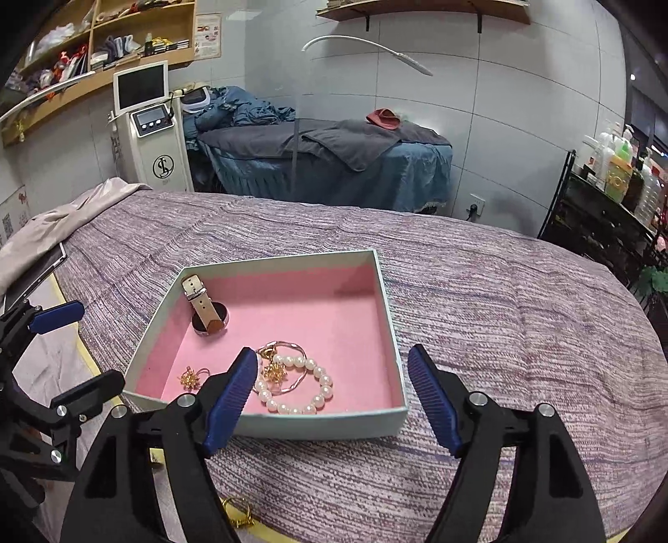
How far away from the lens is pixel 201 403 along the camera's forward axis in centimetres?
7.1

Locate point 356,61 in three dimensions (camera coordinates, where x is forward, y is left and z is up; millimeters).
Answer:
(1138, -138, 1355)

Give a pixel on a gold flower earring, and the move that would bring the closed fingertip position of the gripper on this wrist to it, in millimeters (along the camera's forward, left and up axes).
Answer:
[273, 371], offset (59, 48, -34)

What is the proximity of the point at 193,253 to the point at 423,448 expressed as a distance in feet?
1.153

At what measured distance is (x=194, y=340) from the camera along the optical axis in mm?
222

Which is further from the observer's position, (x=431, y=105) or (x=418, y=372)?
(x=431, y=105)

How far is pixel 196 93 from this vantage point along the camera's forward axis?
59.92 inches

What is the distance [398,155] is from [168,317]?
0.761 m

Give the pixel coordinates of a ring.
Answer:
(191, 378)

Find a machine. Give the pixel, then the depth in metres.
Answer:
[154, 138], 0.957 metres

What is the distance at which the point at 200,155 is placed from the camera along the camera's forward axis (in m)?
1.472

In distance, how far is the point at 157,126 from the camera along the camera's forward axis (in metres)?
0.932

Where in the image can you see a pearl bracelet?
(298, 390)

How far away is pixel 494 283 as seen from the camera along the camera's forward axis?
243 mm

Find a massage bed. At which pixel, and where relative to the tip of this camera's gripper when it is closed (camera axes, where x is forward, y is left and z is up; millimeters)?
[325,158], offset (627, 27, 429)

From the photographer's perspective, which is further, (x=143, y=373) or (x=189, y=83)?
(x=189, y=83)

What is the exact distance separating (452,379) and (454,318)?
0.497ft

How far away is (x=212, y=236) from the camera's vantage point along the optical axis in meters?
0.354

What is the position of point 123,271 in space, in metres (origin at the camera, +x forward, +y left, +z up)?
(0.293, 0.320, 0.015)

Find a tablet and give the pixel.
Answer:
(37, 271)

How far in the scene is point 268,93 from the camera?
182.0cm

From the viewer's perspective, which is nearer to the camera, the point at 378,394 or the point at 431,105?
the point at 378,394

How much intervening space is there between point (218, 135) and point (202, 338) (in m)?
1.629
